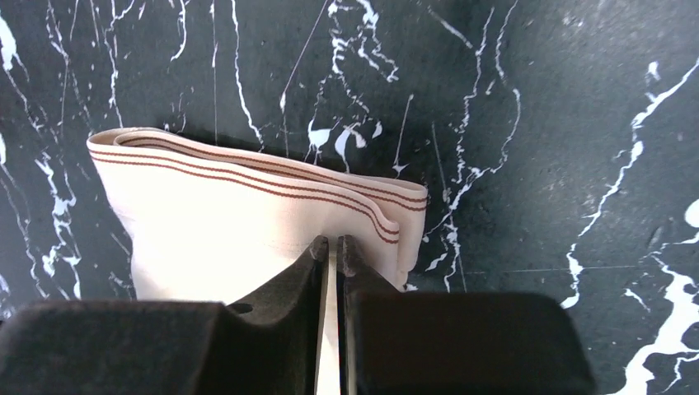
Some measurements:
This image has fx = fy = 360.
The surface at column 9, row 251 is 0.0 cm above the table.
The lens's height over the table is 12.5 cm.
